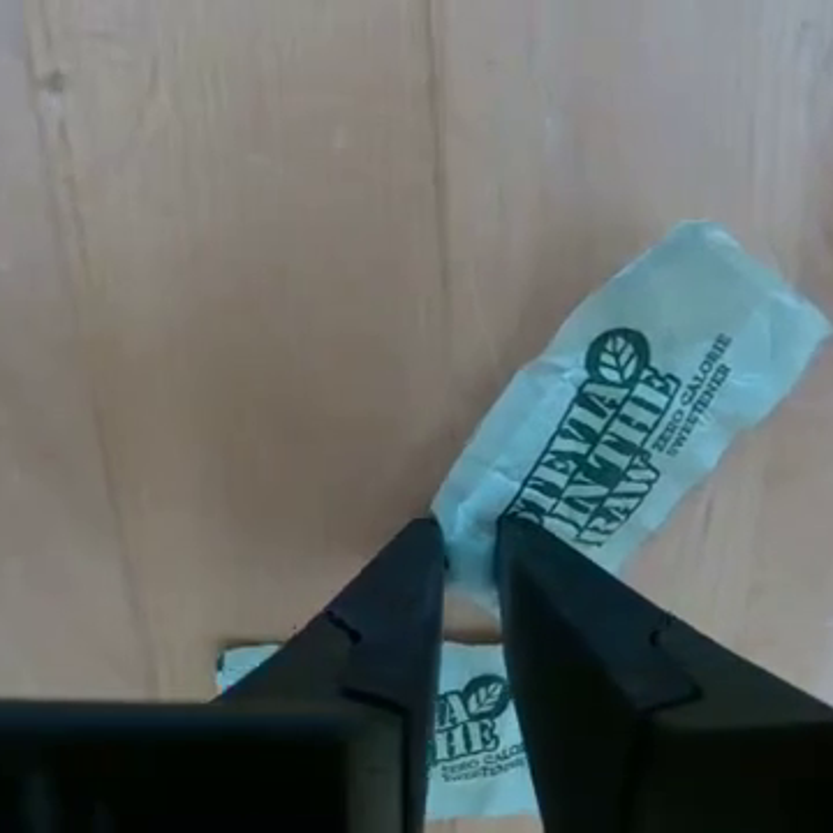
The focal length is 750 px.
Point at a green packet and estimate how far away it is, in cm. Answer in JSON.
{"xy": [672, 362], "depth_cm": 9.0}
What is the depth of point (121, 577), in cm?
10.2
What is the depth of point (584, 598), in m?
0.078
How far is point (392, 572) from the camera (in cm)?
8.6
